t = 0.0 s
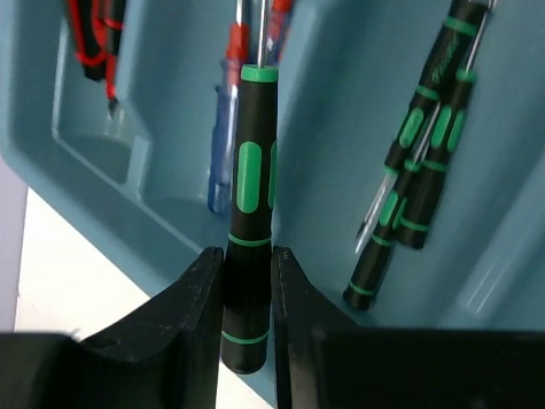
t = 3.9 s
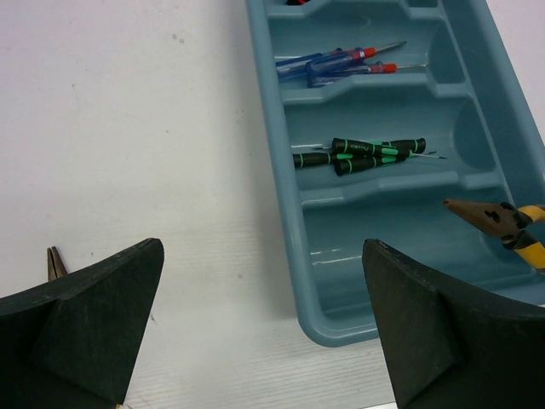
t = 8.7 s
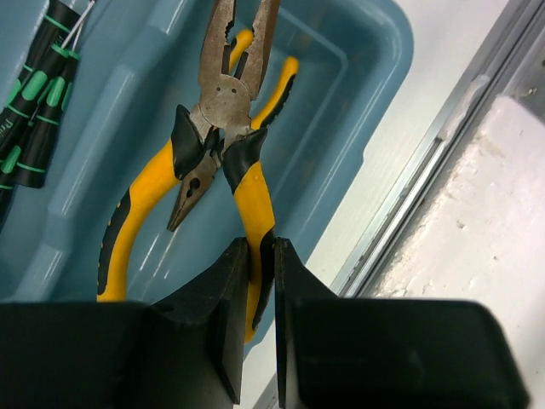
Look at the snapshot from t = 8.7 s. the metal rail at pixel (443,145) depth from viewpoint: 12 inches.
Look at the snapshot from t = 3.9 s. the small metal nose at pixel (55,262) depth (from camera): 13 inches.
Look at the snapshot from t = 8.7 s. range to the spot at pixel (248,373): 12 inches.
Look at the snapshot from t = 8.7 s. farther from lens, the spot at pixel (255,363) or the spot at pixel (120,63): The spot at pixel (255,363).
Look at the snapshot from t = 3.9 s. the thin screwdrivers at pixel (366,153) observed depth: 15 inches.
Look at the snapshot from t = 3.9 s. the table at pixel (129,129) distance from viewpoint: 15 inches.
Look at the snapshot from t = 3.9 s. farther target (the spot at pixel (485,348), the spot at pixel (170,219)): The spot at pixel (170,219).
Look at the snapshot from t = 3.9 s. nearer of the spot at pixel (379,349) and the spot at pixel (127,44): The spot at pixel (379,349).
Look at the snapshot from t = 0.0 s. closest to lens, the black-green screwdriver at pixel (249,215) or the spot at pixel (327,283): The black-green screwdriver at pixel (249,215).
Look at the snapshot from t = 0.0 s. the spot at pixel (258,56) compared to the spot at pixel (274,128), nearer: The spot at pixel (274,128).
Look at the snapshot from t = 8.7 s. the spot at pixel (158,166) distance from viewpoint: 5 inches.
